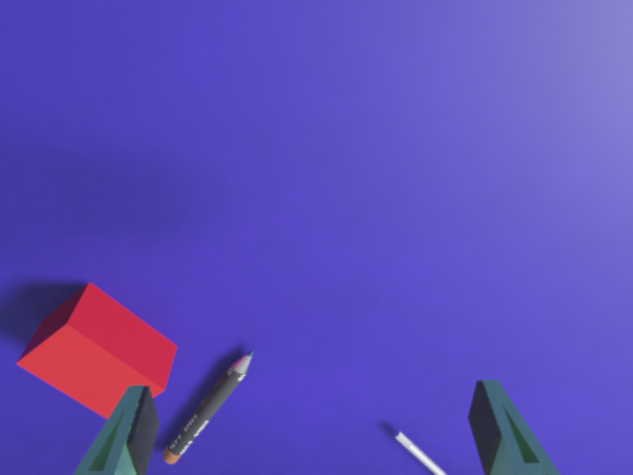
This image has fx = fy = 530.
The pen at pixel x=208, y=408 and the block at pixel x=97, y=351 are 63 millimeters apart.
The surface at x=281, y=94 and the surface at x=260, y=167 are 26 millimeters apart.
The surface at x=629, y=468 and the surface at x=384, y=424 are 136 millimeters apart.
